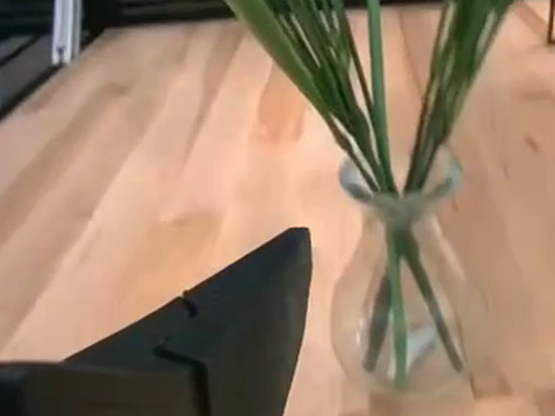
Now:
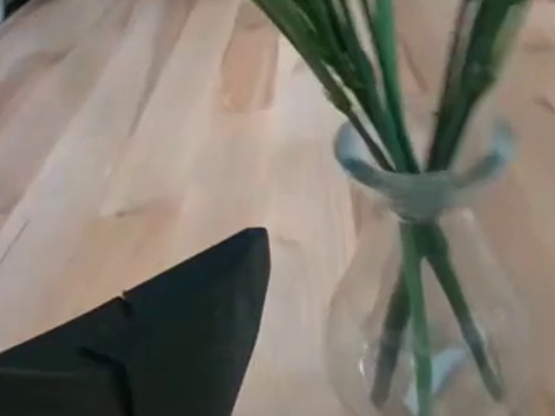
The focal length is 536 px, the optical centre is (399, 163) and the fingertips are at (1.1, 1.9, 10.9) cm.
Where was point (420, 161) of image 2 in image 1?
[399, 185]
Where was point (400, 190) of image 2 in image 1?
[384, 207]
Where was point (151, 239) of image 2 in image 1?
[201, 245]
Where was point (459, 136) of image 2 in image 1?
[429, 167]
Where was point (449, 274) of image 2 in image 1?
[420, 270]
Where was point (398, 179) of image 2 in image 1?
[383, 198]
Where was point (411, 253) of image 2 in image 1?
[392, 254]
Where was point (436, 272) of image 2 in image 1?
[411, 268]
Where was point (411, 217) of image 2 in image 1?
[392, 227]
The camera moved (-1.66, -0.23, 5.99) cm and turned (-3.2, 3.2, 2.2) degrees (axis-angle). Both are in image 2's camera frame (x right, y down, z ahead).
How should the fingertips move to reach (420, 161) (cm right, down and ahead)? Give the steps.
Match in image 1: (399, 185)
Lens distortion: small
Without the rotation = (399, 185) rotated by (3.2, -3.2, -2.2) degrees = (369, 156)
Parallax in x = 369 - 420 = -51 px
Pixels from centre = 369 - 399 = -30 px
Depth = (focal length * move right - pixels from centre * move ahead) / parallax = (536 * (-1.66) - (-30) * 5.99) / (-51) = (-889.76 - (-179.7)) / (-51) = -710.06 / (-51) = 13.9 cm
Right of the camera = (x - centre x) * depth / focal length = (420 - 399) * 13.9 / 536 = 0.5 cm
Down from the camera = (y - centre y) * depth / focal length = (161 - 163) * 13.9 / 536 = -0.1 cm
Offset = (right, down, depth) - fingertips = (0.5, -0.1, 13.9) - (1.1, 1.9, 10.9) = (-0.6, -2.0, 3.0) cm
Would closing now pinch that exact spot? no
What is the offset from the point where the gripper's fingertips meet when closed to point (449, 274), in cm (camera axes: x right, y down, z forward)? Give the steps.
Match in image 1: (420, 270)
Lens distortion: small
Without the rotation = (420, 270) rotated by (3.2, -3.2, -2.2) degrees = (393, 239)
Parallax in x = 393 - 449 = -56 px
Pixels from centre = 393 - 399 = -6 px
Depth = (focal length * move right - pixels from centre * move ahead) / parallax = (536 * (-1.66) - (-6) * 5.99) / (-56) = (-889.76 - (-35.94)) / (-56) = -853.82 / (-56) = 15.2 cm
Right of the camera = (x - centre x) * depth / focal length = (449 - 399) * 15.2 / 536 = 1.4 cm
Down from the camera = (y - centre y) * depth / focal length = (274 - 163) * 15.2 / 536 = 3.1 cm
Offset = (right, down, depth) - fingertips = (1.4, 3.1, 15.2) - (1.1, 1.9, 10.9) = (0.3, 1.2, 4.3) cm
Would closing now pinch that exact spot? no
